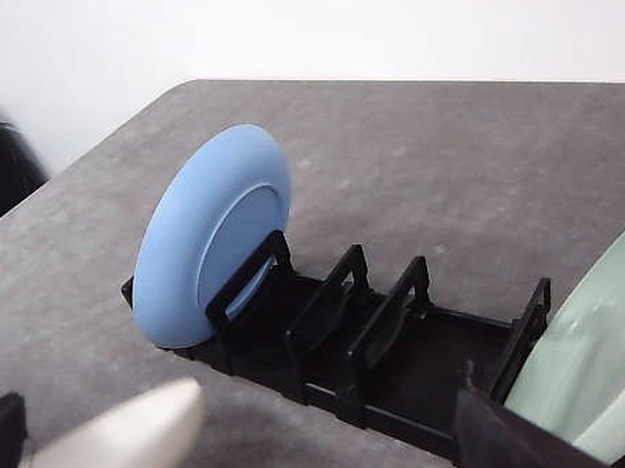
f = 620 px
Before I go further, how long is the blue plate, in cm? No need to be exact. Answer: 18 cm
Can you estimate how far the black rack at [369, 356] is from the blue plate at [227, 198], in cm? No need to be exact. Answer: 16 cm
